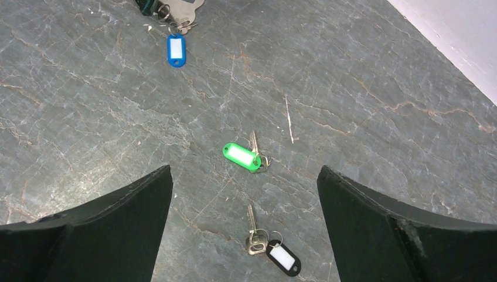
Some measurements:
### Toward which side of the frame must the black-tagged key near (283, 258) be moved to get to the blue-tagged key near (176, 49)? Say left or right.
Left.

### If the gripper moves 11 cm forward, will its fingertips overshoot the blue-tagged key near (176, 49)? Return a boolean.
False

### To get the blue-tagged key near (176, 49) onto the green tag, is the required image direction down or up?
Down.

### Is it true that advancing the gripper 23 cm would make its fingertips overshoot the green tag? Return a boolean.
True

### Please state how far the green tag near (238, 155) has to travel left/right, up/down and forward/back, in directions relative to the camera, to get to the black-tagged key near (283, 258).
Right by 5 cm, down by 11 cm, back by 2 cm.

